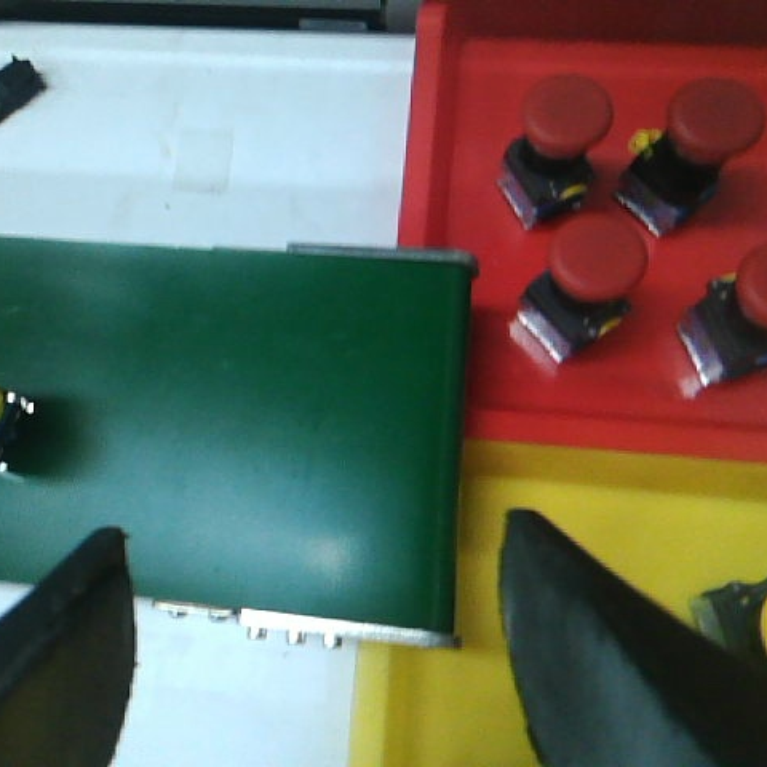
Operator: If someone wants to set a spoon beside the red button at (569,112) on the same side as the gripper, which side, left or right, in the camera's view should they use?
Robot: left
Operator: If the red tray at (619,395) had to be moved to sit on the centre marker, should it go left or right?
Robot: left
